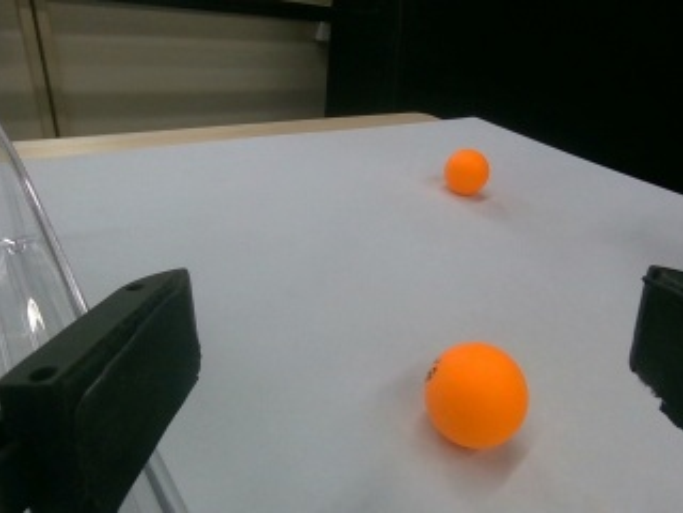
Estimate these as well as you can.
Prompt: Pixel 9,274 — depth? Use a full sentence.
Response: The depth of pixel 9,274 is 0.238 metres.

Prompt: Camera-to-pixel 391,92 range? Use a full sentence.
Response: Pixel 391,92 has a depth from the camera of 1.340 metres.

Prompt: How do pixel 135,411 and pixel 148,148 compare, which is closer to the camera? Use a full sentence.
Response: Of pixel 135,411 and pixel 148,148, the camera is closer to pixel 135,411.

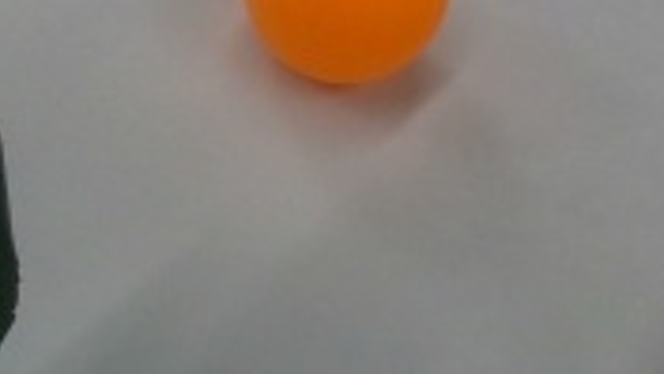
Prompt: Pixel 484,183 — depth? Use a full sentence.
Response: The depth of pixel 484,183 is 0.160 metres.

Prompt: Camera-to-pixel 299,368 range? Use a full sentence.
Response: Pixel 299,368 has a depth from the camera of 0.132 metres.

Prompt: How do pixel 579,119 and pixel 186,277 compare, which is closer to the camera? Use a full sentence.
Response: Of pixel 579,119 and pixel 186,277, the camera is closer to pixel 186,277.

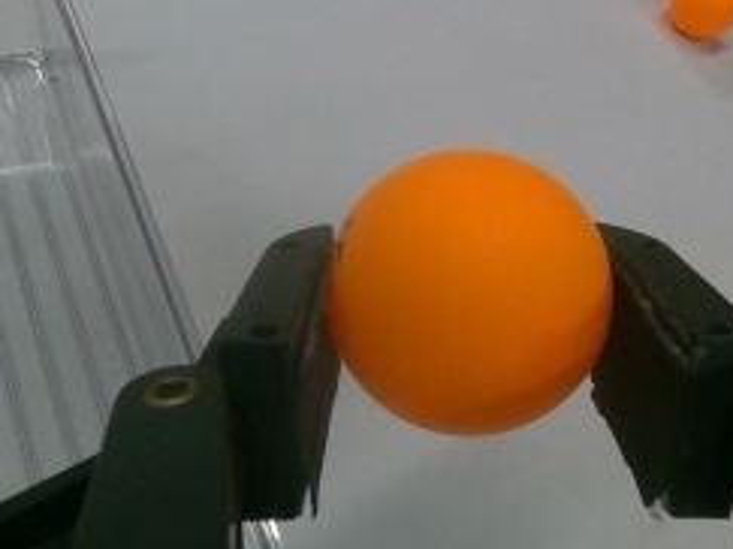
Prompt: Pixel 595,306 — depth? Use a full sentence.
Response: The depth of pixel 595,306 is 0.072 metres.

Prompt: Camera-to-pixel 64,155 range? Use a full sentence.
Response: Pixel 64,155 has a depth from the camera of 0.231 metres.

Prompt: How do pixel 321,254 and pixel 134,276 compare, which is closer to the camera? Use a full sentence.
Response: Of pixel 321,254 and pixel 134,276, the camera is closer to pixel 321,254.

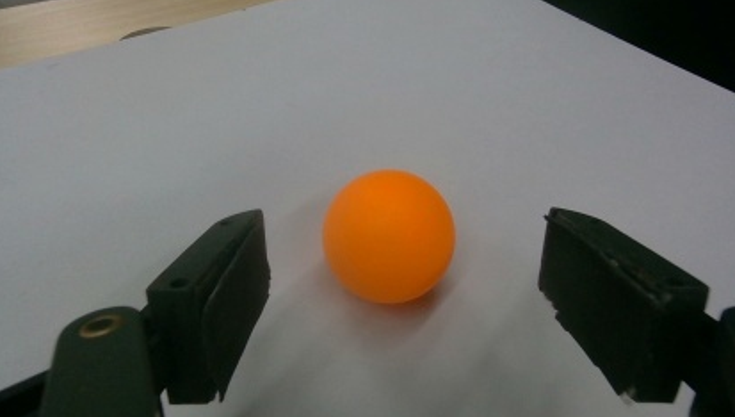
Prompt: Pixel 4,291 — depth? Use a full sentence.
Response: The depth of pixel 4,291 is 0.111 metres.

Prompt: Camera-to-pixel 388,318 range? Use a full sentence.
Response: Pixel 388,318 has a depth from the camera of 0.123 metres.

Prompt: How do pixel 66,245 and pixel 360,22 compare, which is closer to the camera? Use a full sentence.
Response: Of pixel 66,245 and pixel 360,22, the camera is closer to pixel 66,245.

